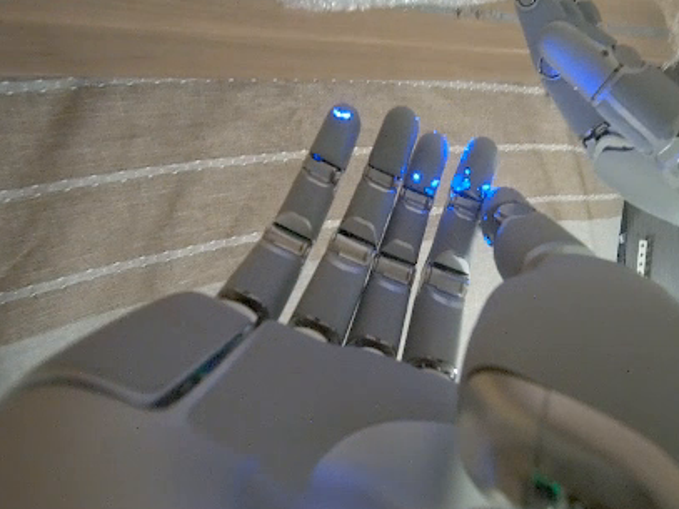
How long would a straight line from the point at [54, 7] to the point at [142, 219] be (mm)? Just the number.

278

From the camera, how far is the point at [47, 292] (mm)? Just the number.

549

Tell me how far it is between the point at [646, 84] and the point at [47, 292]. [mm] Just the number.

652

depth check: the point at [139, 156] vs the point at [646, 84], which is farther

point at [139, 156]

